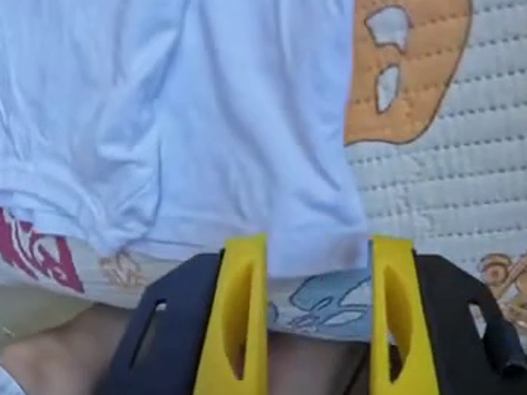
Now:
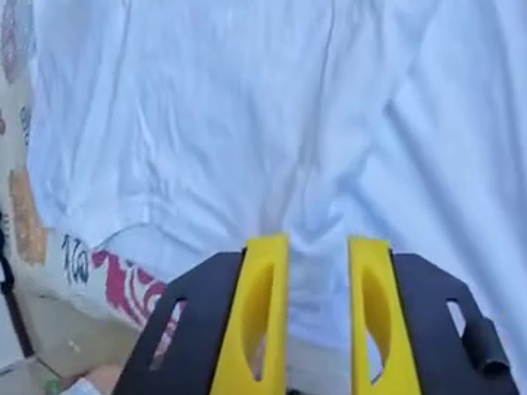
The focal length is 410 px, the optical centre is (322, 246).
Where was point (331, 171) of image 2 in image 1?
[134, 80]
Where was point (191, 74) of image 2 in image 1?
[27, 19]
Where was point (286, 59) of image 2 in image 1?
out of view
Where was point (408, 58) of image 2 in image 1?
out of view
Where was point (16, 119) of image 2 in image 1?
out of view
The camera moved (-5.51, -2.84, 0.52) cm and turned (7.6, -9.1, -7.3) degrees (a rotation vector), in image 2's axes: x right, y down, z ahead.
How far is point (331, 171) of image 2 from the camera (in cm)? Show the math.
Match in image 1: (134, 80)
Lens distortion: too large to triangulate
Estimated depth ≈ 18.7 cm
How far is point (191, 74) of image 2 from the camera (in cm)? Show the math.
Match in image 1: (27, 19)
Lens distortion: too large to triangulate
Estimated depth ≈ 25.2 cm
